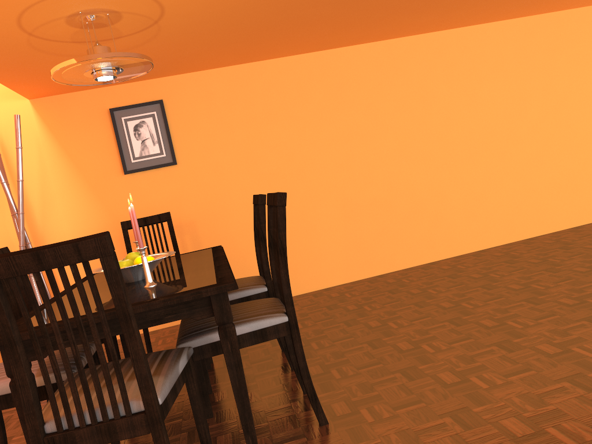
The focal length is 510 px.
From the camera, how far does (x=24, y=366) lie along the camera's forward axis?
3.73ft

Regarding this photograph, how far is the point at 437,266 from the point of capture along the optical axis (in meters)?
3.78

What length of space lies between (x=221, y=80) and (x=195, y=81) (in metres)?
0.18

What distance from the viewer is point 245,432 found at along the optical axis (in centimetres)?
153

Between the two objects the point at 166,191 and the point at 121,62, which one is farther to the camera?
the point at 166,191

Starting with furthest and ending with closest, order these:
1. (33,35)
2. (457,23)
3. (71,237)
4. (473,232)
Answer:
(473,232)
(457,23)
(71,237)
(33,35)

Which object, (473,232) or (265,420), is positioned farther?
(473,232)

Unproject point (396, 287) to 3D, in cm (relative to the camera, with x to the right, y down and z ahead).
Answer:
(67, 43, 341)

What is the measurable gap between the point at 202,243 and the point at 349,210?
43.5 inches

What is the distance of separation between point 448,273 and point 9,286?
2602 mm

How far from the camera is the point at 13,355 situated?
113 centimetres

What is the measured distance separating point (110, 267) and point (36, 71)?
225cm

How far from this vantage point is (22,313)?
1117 mm

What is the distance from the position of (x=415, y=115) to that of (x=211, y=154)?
1.56 m

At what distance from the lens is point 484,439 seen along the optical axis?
4.77 ft

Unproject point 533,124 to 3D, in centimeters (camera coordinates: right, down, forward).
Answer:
(188, -77, 406)

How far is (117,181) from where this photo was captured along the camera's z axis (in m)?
3.53

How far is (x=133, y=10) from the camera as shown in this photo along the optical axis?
229cm

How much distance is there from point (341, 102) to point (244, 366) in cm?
214

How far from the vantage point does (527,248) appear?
147 inches

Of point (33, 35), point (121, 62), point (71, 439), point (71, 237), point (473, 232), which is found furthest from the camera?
point (473, 232)

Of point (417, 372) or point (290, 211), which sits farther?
point (290, 211)

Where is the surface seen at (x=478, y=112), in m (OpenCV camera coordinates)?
(1.42, -0.85, 3.97)
